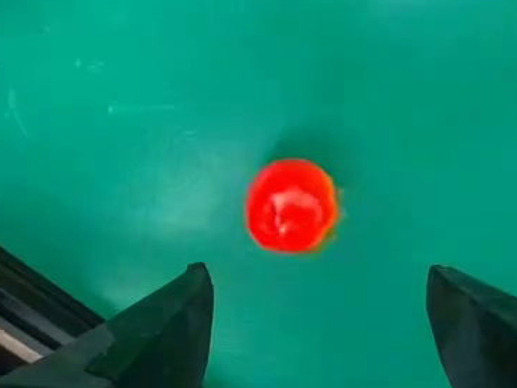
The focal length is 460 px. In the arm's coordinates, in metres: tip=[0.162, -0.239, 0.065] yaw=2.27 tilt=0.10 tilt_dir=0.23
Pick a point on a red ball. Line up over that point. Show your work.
Red ball: pixel (291, 206)
Going straight down, the gripper lands at: (318, 211)
Error right in the picture ≈ -0.009 m
Error up in the picture ≈ 0.001 m
Picture right, in the arm's axes = (cos(yaw), sin(yaw)) = (cos(2.27), sin(2.27)) = (-0.644, 0.765)
Picture up, in the arm's axes = (-sin(yaw), cos(yaw)) = (-0.765, -0.644)
Move = error right × picture right + error up × picture up = -0.009 × (-0.644, 0.765) + 0.001 × (-0.765, -0.644) = (0.005, -0.008) m
New position = tip + move = (0.162, -0.239) + (0.005, -0.008) = (0.167, -0.247) m
Distance to move = √(0.005² + (-0.008)²) = 0.009 m
Lined up already (within 0.02 m)? 0.009 < 0.02, so yes
